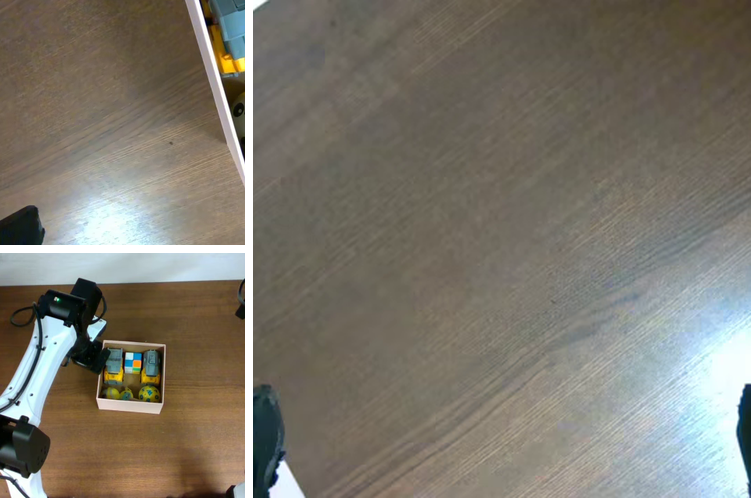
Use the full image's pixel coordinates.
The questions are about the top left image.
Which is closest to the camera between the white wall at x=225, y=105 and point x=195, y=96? It looks like the white wall at x=225, y=105 is nearer.
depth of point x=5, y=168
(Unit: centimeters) That's 33.7 centimeters.
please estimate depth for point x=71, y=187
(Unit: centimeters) About 32.6 centimeters.
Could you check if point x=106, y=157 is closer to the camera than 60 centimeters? Yes
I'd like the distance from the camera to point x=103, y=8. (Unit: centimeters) That's 24.5 centimeters.
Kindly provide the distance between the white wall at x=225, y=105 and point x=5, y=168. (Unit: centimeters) Somewhere around 28.7 centimeters.
